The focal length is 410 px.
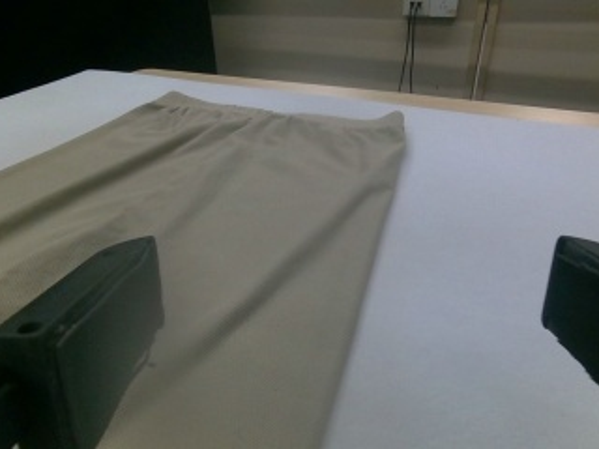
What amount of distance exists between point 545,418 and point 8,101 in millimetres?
624

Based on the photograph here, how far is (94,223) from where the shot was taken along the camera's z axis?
27.0 cm

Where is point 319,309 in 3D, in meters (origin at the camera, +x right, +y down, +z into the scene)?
(0.010, 0.041, 0.195)

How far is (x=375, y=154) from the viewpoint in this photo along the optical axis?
323 millimetres

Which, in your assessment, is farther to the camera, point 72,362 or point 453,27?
point 453,27

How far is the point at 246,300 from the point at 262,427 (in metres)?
0.067

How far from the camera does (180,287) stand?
215 mm

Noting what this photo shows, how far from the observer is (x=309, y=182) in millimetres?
296

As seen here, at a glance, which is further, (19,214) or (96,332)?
(19,214)

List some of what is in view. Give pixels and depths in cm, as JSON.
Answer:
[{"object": "trousers", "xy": [246, 204], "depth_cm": 27.6}, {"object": "table", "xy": [496, 204], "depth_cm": 25.7}]

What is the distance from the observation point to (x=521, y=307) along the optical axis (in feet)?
0.613

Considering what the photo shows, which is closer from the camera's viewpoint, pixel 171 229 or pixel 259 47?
pixel 171 229

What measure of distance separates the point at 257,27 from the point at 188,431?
168.6 centimetres

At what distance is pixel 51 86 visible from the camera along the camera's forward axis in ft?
1.820

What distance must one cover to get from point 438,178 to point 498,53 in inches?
51.36

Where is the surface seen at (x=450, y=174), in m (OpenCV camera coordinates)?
(0.110, -0.036, 0.292)

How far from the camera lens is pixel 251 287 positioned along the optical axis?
0.694ft

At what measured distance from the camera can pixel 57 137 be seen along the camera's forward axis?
0.405 metres
